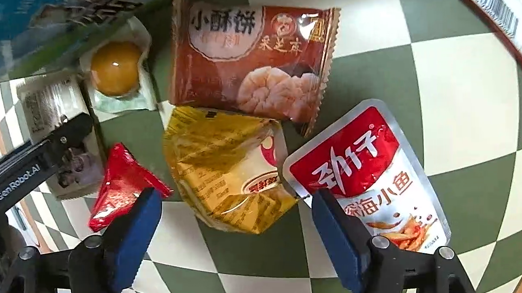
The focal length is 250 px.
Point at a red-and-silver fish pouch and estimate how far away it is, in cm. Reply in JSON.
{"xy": [363, 175], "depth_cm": 12.5}
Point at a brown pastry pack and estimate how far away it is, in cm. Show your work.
Location: (250, 61)
Edges: (249, 115), (256, 5)
Apparent span = √((256 - 249)² + (115 - 5)²) = 110 px
True span ≈ 6.2 cm
Depth = focal length · true span / apparent span = 250 · 6.2 / 110 = 14.1 cm
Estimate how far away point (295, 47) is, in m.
0.124
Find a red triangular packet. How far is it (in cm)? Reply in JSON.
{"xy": [120, 187], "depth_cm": 17.9}
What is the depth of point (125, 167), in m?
0.185
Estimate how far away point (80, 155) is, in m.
0.188
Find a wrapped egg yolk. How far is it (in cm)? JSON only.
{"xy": [116, 69], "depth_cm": 14.9}
